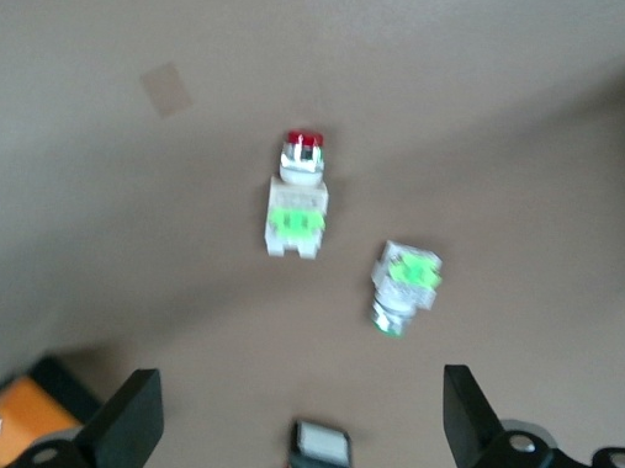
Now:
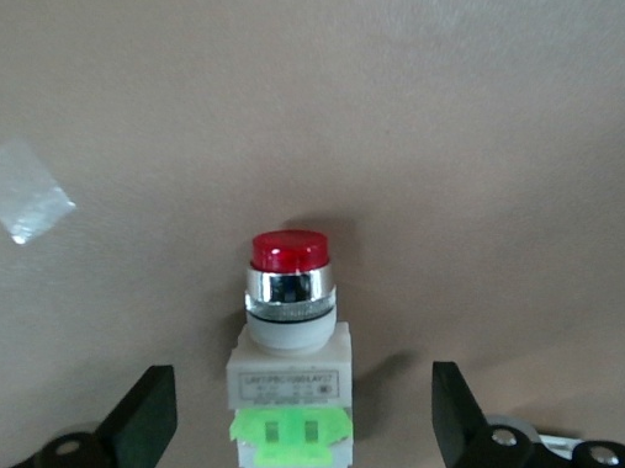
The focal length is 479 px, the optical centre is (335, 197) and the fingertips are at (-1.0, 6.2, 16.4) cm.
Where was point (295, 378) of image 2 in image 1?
[301, 197]
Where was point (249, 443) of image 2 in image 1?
[275, 225]
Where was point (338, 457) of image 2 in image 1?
[314, 239]
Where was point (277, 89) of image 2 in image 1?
[308, 59]
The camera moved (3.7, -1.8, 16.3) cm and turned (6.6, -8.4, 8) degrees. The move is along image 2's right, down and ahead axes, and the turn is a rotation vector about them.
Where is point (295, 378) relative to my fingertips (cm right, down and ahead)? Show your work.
Same point in image 1: (301, 197)
Lens distortion: small
With the camera's turn undone = (301, 197) rotated by (-6.6, 8.4, -8) degrees = (375, 252)
Parallax in y = 252 − 378 = -126 px
Pixels from centre = 252 − 197 = 55 px
Depth = (focal length × move down − pixels from centre × move ahead) ÷ parallax = (479 × (-1.8) − 55 × 16.3) ÷ (-126) = (-862.2 − 896.5) ÷ (-126) = -1758.7 ÷ (-126) = 14.0 cm
Right of the camera = (x − centre x) × depth ÷ focal length = (295 − 335) × 14.0 ÷ 479 = -1.2 cm
Down from the camera = (y − centre y) × depth ÷ focal length = (378 − 197) × 14.0 ÷ 479 = 5.3 cm
From the fingertips = (right, down, depth) − fingertips = (-1.2, 5.3, 14.0) − (-1.0, 6.2, 16.4) = (-0.2, -0.9, -2.4) cm
Is that point where the fingertips would close? maybe
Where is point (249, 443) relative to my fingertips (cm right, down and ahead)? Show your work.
Same point in image 1: (275, 225)
Lens distortion: small
With the camera's turn undone = (275, 225) rotated by (-6.6, 8.4, -8) degrees = (353, 284)
Parallax in y = 284 − 443 = -159 px
Pixels from centre = 284 − 197 = 87 px
Depth = (focal length × move down − pixels from centre × move ahead) ÷ parallax = (479 × (-1.8) − 87 × 16.3) ÷ (-159) = (-862.2 − 1418.1) ÷ (-159) = -2280.3 ÷ (-159) = 14.3 cm
Right of the camera = (x − centre x) × depth ÷ focal length = (249 − 335) × 14.3 ÷ 479 = -2.6 cm
Down from the camera = (y − centre y) × depth ÷ focal length = (443 − 197) × 14.3 ÷ 479 = 7.3 cm
From the fingertips = (right, down, depth) − fingertips = (-2.6, 7.3, 14.3) − (-1.0, 6.2, 16.4) = (-1.6, 1.1, -2.1) cm
Is that point where the fingertips would close? yes
